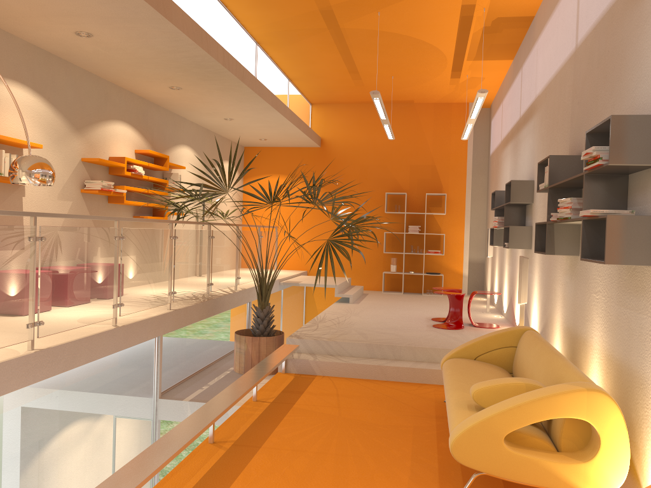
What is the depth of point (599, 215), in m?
3.194
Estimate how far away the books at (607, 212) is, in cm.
321.3
